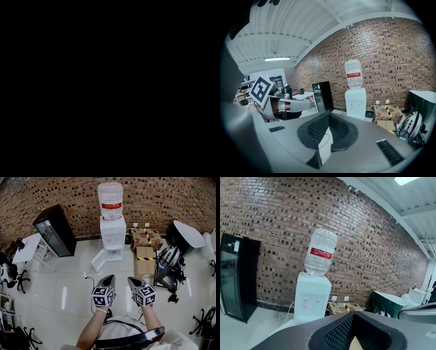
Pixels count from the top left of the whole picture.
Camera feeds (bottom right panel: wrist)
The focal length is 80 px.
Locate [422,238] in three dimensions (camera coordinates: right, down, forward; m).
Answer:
(3.403, -1.023, 1.711)

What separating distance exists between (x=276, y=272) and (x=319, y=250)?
0.863 meters

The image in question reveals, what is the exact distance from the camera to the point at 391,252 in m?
1.508

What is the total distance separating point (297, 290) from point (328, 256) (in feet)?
1.254

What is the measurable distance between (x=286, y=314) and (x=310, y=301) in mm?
873

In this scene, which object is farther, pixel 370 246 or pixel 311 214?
pixel 370 246

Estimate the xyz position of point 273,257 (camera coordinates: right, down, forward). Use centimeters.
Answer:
(-77.5, -8.4, 112.8)

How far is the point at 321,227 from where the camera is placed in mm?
1183

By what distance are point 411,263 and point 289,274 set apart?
325.9cm

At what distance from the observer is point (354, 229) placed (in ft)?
4.169

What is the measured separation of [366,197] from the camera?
1.204m

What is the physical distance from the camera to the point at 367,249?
53.99 inches

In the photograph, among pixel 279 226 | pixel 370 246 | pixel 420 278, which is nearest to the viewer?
pixel 279 226

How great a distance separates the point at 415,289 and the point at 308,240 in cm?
369.2

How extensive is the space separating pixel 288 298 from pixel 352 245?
1328mm

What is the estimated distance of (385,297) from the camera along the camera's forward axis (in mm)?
1079

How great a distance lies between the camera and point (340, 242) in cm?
126.7

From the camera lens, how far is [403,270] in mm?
1698

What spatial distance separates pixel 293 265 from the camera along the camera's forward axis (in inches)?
47.04

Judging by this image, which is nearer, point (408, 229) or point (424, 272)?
point (408, 229)

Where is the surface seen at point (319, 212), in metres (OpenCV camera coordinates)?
(-0.149, -0.747, 1.141)

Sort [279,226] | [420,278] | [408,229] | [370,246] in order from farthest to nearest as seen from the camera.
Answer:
[420,278], [408,229], [370,246], [279,226]

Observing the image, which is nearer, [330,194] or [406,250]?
[330,194]
